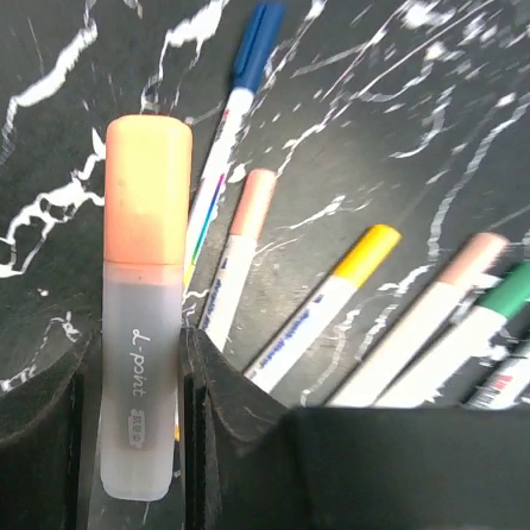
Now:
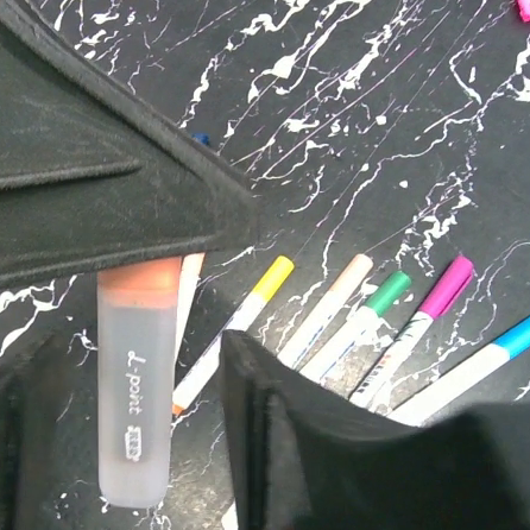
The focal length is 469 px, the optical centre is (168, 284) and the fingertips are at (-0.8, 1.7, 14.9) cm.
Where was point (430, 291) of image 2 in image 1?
out of view
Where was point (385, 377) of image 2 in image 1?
[501, 405]
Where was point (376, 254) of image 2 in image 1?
[503, 233]
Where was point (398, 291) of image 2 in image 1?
out of view
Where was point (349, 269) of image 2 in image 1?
[468, 250]
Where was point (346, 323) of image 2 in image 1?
[452, 327]
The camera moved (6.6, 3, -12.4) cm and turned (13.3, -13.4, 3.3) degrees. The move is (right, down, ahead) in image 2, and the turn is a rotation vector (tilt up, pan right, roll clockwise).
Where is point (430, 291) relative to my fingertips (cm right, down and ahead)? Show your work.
Match in image 1: out of view, so can't triangulate
Depth ≈ 28.0 cm
Right of the camera ≈ 15.8 cm
Down from the camera ≈ 0.4 cm
Offset = (right, down, depth) - fingertips = (15.8, 0.4, 28.0) - (-0.8, 1.7, 14.9) = (16.6, -1.3, 13.1) cm
Between the fingers? no
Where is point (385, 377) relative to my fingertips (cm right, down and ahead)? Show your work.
Match in image 1: (501, 405)
Lens distortion: small
Without the rotation = (501, 405) rotated by (-13.3, 13.4, -3.3) degrees = (770, 550)
Disparity in x = 770 - 385 = 385 px
Pixels from centre = 770 - 168 = 602 px
Depth = (focal length · move right - pixels from centre · move ahead) / disparity = (469 · 6.6 - 602 · (-12.4)) / 385 = (3095.4 - (-7464.8)) / 385 = 10560.2 / 385 = 27.4 cm
Right of the camera = (x - centre x) · depth / focal length = (385 - 168) · 27.4 / 469 = 12.7 cm
Down from the camera = (y - centre y) · depth / focal length = (377 - 284) · 27.4 / 469 = 5.4 cm
Offset = (right, down, depth) - fingertips = (12.7, 5.4, 27.4) - (-0.8, 1.7, 14.9) = (13.5, 3.7, 12.5) cm
Between the fingers? no
